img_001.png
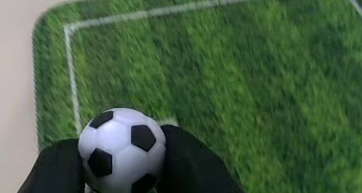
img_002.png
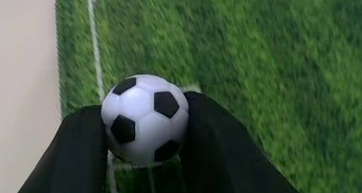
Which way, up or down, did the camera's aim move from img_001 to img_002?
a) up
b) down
b
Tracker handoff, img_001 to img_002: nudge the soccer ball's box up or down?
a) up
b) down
a
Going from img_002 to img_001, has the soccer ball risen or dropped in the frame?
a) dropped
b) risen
a
